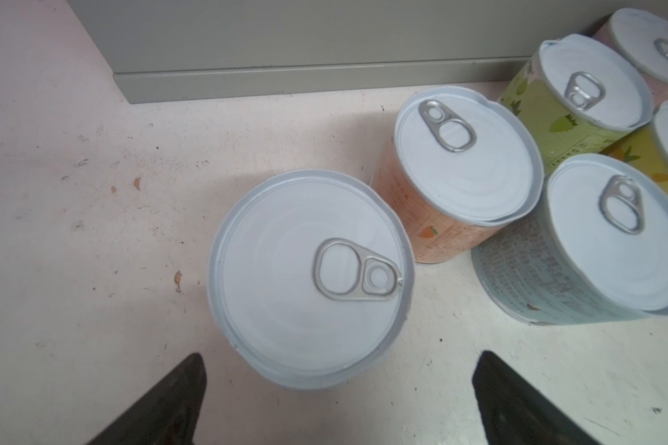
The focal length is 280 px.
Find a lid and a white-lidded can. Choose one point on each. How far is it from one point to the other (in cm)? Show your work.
Lid: pixel (310, 284), depth ≈ 10.0 cm
White-lidded can: pixel (599, 259), depth ≈ 12.2 cm
Difference in the image plane ≈ 12.5 cm
Depth difference = 12.2 - 10.0 = 2.2 cm
Distance = √(difference in the image plane² + depth difference²) = √(12.5² + 2.2²) = 12.7 cm
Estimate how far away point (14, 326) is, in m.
0.131
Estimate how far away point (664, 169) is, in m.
0.155
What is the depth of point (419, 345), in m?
0.153
